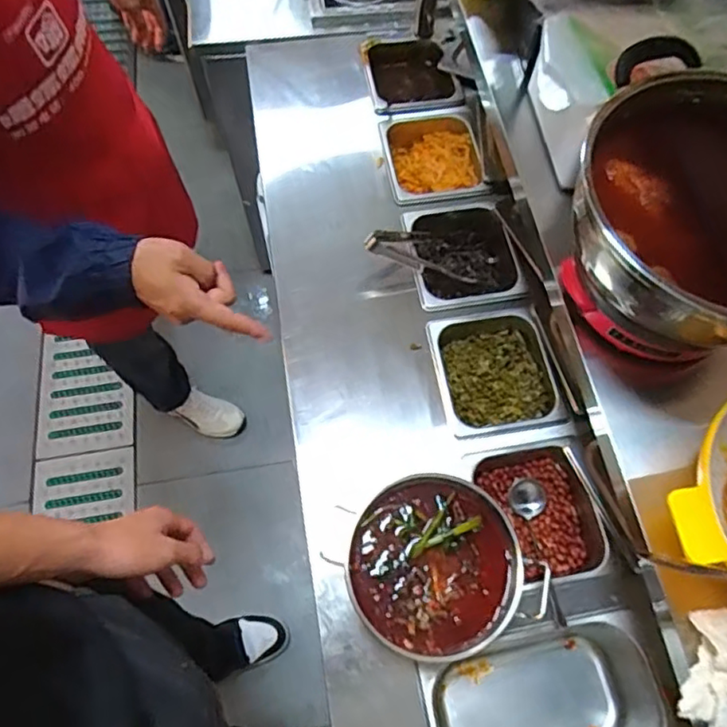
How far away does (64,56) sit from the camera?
65.6 cm

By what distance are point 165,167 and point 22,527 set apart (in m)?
0.597

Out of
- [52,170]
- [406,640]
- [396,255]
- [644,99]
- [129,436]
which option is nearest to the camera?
[644,99]

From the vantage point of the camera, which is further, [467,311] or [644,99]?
[467,311]

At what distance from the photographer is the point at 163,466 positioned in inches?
59.05

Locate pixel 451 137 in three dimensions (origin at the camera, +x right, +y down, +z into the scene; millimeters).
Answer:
(147, -375, 977)

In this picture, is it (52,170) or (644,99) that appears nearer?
(644,99)

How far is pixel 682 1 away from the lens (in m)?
0.658

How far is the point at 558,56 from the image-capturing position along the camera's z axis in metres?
0.598

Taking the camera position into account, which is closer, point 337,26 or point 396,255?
point 396,255

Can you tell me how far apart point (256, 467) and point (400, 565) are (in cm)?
90.7

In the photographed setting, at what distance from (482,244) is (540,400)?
27.5cm

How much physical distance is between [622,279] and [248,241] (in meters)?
1.294

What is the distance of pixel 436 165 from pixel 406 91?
8.27 inches

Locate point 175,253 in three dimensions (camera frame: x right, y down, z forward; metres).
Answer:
(-0.168, -0.099, 0.538)

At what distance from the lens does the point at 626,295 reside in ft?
1.852

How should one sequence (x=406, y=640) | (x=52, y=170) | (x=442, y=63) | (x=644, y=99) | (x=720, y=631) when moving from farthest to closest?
(x=442, y=63) → (x=52, y=170) → (x=406, y=640) → (x=644, y=99) → (x=720, y=631)

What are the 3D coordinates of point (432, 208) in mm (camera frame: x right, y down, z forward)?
(106, -238, 906)

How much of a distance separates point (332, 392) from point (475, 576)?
0.283 m

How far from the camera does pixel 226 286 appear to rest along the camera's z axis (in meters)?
0.593

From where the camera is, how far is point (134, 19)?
2.940 ft

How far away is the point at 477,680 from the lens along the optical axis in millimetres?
736

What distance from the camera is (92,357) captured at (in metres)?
1.653
